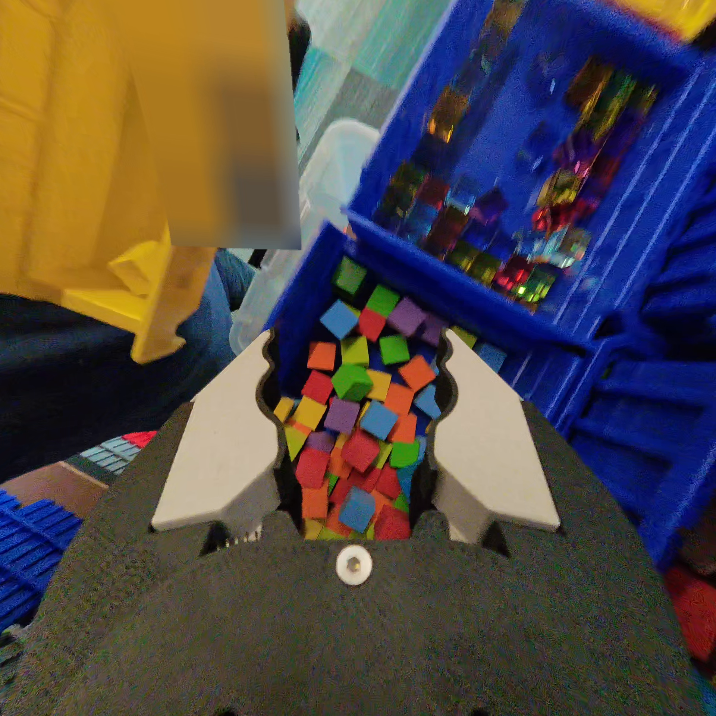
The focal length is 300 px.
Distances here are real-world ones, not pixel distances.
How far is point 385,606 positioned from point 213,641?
0.024 meters

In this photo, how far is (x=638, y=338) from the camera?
0.218 metres

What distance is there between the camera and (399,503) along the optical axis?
11.53 inches

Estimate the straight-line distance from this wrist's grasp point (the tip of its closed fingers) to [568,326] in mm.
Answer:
199

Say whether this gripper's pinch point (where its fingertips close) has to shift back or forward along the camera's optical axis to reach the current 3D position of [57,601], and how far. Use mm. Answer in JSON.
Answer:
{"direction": "back", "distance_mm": 104}

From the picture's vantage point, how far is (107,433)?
1.036ft

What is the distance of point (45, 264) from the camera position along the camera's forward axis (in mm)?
195

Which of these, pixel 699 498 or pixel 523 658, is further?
pixel 699 498

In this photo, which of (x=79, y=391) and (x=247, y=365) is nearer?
(x=247, y=365)

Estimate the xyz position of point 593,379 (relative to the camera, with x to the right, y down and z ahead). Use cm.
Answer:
(17.1, 1.6, 21.9)

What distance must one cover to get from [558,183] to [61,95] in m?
0.377

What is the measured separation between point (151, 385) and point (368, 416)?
244 mm

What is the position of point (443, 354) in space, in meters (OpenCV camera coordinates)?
(0.034, -0.001, 0.121)

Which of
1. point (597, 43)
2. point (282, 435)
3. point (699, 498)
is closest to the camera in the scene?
point (282, 435)

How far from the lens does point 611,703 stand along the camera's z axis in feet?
0.122

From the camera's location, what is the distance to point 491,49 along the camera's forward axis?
0.863 feet

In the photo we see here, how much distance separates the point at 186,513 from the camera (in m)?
0.060

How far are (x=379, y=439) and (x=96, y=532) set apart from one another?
0.248 metres

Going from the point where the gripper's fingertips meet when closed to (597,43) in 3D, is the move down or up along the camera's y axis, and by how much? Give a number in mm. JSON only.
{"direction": "up", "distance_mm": 274}

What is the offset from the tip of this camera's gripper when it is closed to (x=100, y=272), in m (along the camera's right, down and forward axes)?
(-0.197, -0.050, 0.076)

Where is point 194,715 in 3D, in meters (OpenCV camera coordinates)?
(-0.020, 0.043, 0.036)

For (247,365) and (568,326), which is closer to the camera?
(247,365)

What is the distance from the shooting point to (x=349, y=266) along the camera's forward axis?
263 millimetres

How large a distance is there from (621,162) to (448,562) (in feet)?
1.334

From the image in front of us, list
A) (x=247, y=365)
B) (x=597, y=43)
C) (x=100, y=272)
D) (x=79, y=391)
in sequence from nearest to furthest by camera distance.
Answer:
(x=247, y=365)
(x=100, y=272)
(x=79, y=391)
(x=597, y=43)

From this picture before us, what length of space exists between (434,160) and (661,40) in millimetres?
211

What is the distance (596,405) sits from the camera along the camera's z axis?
0.717 ft
